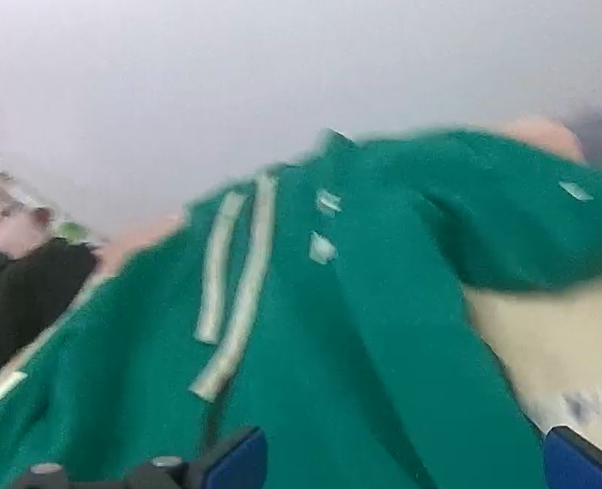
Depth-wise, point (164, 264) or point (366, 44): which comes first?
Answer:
It looks like point (164, 264) is nearer.
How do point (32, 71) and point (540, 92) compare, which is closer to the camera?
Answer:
Point (540, 92).
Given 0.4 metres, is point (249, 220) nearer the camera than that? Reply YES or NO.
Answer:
NO
